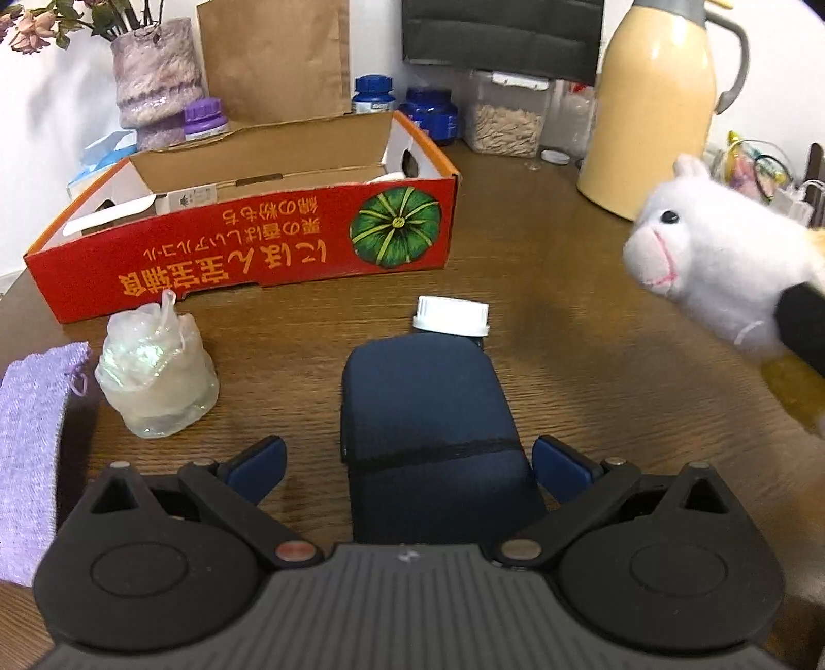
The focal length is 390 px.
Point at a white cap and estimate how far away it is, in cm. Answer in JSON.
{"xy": [439, 315], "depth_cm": 20.6}
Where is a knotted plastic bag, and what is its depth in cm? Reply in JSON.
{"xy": [155, 373], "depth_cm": 13.2}
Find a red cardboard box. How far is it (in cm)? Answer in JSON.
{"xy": [319, 198], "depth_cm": 20.8}
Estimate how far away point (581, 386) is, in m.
0.20
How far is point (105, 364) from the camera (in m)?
0.14
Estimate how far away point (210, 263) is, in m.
0.22
